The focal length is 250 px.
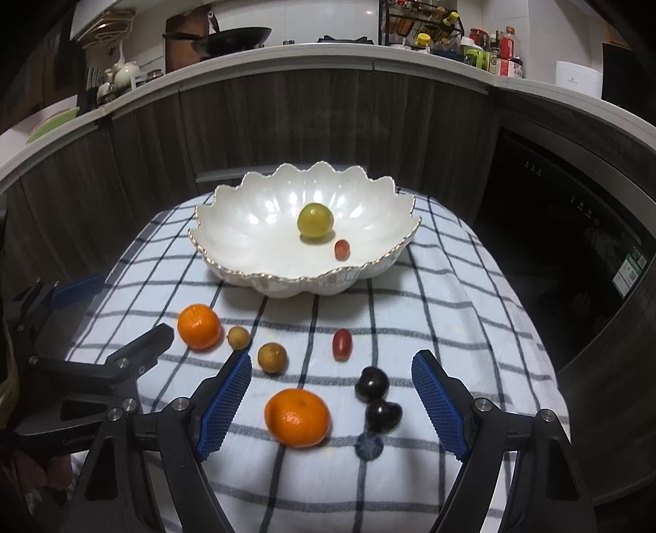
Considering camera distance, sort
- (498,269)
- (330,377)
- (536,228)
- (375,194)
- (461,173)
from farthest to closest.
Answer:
1. (461,173)
2. (536,228)
3. (375,194)
4. (498,269)
5. (330,377)

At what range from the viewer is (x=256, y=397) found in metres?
0.189

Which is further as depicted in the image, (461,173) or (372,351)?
(461,173)

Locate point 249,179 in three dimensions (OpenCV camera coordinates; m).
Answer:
(-0.132, -0.166, 0.366)

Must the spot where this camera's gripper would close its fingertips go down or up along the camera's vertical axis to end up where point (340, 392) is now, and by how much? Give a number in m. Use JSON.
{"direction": "down", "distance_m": 0.053}

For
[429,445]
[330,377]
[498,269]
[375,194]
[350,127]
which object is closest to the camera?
[429,445]

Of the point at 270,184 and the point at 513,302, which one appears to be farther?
the point at 270,184

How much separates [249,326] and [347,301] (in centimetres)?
10.6

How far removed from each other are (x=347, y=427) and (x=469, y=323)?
0.517 ft

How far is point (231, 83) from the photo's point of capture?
0.513 metres

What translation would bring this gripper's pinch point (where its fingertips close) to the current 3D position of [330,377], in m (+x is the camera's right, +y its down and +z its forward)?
(-0.002, 0.043, 0.076)

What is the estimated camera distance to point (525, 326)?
223mm

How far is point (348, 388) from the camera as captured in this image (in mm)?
197

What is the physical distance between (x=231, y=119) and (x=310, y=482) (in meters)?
0.831

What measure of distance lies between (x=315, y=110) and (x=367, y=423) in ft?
2.394

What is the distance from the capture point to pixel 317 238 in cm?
33.8

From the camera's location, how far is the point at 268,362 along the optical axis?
0.194 m

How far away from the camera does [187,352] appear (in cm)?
21.5

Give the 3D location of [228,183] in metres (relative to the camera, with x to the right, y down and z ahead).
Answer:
(-0.343, -0.335, 0.750)

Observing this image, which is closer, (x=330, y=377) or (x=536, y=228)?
(x=330, y=377)

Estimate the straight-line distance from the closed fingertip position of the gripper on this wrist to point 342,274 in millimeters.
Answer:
86

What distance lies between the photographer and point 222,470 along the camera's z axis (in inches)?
5.47

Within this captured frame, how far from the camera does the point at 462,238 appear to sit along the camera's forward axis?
1.127 feet

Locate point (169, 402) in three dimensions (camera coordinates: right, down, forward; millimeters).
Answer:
(-146, 107, 175)

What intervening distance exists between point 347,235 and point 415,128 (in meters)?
0.518

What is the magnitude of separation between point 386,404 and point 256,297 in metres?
0.178

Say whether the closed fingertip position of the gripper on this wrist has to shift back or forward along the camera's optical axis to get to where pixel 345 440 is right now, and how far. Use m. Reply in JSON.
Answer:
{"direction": "forward", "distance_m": 0.035}
